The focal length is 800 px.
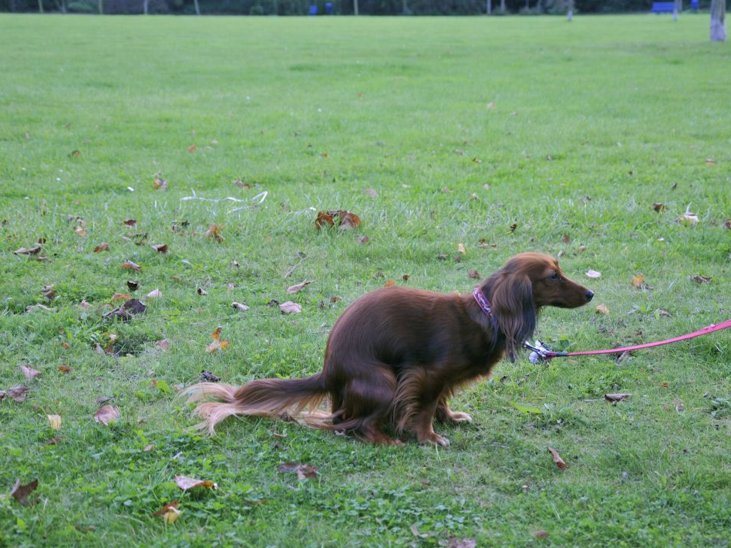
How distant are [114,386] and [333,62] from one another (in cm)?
1824

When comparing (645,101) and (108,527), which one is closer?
(108,527)

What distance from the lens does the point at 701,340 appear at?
5133 millimetres

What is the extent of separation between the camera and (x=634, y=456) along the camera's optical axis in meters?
3.89

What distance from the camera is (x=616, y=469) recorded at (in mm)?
3819

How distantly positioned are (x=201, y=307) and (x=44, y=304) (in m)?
1.13

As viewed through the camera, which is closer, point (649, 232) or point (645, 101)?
point (649, 232)

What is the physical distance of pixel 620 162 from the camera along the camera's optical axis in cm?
1000

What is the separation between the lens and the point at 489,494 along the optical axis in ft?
12.0

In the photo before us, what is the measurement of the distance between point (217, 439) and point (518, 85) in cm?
1457

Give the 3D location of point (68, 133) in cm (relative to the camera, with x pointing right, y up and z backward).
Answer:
(-445, 210, -1205)

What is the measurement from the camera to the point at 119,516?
11.2 ft

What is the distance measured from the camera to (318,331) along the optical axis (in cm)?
543

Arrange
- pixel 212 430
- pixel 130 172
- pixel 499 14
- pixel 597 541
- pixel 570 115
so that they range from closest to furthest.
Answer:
pixel 597 541
pixel 212 430
pixel 130 172
pixel 570 115
pixel 499 14

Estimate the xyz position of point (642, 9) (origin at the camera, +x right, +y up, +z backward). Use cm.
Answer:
(2248, 2145, -6367)

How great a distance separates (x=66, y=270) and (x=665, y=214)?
5.50 m

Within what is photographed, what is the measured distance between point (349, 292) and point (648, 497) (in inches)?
121

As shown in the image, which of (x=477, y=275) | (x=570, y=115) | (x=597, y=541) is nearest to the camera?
(x=597, y=541)

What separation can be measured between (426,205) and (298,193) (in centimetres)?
148

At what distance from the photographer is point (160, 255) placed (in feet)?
22.2

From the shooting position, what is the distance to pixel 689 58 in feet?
69.2

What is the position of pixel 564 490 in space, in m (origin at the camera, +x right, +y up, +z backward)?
(0.91, -1.00, -3.64)
